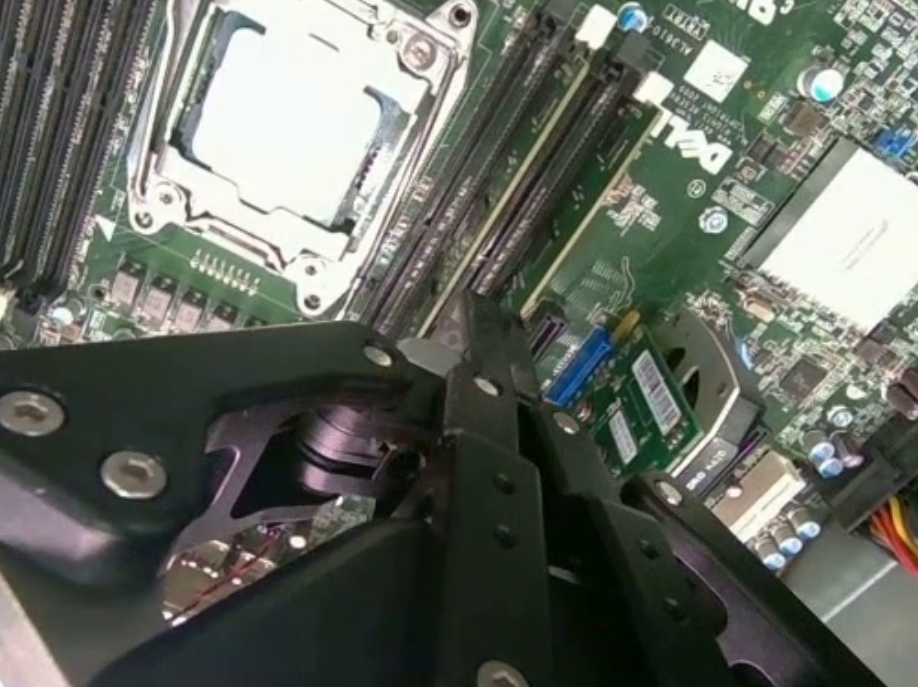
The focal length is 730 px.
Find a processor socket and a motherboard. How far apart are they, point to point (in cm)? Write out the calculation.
Processor socket: at (301, 96), depth ≈ 19.3 cm
Motherboard: at (724, 160), depth ≈ 20.5 cm
Gap across the image ≈ 11.9 cm
Depth gap = 20.5 - 19.3 = 1.2 cm
Straight-line distance = √(gap across the image² + depth gap²) = √(11.9² + 1.2²) = 12.0 cm
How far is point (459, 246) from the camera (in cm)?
21.9
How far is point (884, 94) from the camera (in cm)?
19.4
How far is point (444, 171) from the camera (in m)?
0.207
